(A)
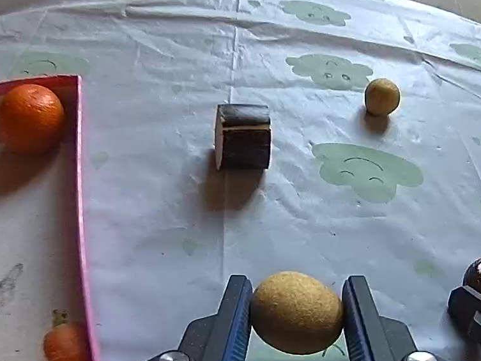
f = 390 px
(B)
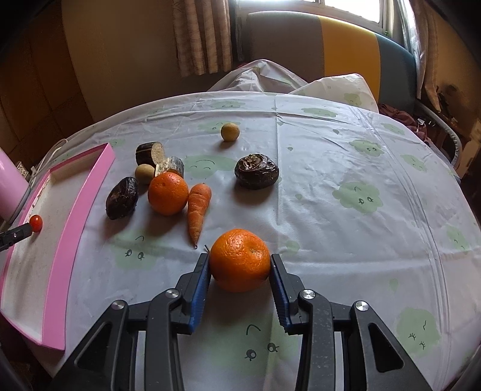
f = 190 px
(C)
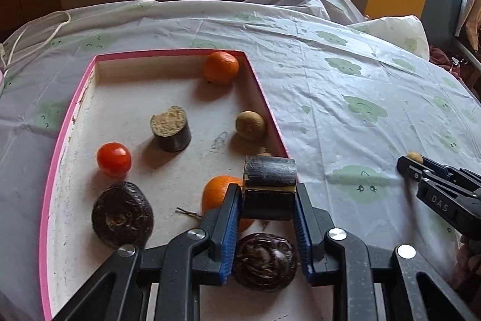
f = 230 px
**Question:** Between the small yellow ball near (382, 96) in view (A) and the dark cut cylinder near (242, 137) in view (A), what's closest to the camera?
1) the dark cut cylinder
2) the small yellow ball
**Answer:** 1) the dark cut cylinder

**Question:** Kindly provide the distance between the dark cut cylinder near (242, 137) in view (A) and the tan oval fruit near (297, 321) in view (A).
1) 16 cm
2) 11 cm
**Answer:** 2) 11 cm

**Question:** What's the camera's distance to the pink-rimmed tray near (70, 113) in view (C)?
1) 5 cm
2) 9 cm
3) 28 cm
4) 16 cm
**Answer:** 4) 16 cm

